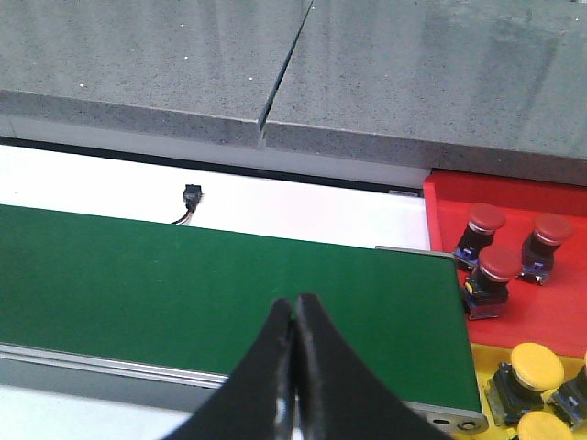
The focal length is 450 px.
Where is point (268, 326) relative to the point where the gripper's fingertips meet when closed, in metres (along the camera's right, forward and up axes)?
(-0.007, -0.021, 0.007)

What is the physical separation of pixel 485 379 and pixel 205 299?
26.0 centimetres

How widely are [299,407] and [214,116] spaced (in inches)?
19.75

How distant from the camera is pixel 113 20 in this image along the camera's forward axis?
774mm

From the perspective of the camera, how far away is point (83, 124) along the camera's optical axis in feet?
1.99

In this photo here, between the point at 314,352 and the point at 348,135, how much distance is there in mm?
479

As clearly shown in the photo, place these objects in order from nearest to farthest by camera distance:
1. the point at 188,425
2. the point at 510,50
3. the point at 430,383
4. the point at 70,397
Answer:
the point at 188,425
the point at 430,383
the point at 70,397
the point at 510,50

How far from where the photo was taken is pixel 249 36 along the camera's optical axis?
0.74 metres

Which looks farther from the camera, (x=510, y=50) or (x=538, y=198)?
(x=510, y=50)

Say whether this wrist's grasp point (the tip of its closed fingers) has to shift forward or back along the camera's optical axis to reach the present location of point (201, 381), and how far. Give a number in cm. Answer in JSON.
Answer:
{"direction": "forward", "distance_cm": 22.6}

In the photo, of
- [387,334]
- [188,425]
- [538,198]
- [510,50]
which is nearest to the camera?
[188,425]

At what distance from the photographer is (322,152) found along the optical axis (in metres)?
0.57

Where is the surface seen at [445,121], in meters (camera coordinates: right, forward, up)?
(0.186, 0.564, 0.111)

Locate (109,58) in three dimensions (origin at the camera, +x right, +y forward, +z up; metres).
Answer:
(-0.275, 0.665, 0.224)

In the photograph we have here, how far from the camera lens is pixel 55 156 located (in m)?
0.65

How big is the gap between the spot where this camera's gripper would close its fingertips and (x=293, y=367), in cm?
3.0

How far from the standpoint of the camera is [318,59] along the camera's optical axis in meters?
0.69

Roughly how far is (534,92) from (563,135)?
11.0 cm

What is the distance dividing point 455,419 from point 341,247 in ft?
0.57

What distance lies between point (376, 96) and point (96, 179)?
0.39m

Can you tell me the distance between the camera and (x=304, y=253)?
427 millimetres

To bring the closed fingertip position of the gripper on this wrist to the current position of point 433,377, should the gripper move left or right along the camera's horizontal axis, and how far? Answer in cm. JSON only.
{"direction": "right", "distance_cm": 10.2}

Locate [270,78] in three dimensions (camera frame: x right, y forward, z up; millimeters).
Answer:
(-38, 637, 187)

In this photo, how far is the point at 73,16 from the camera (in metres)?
0.78

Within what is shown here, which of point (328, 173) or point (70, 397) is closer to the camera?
point (70, 397)

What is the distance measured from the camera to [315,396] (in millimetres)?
73
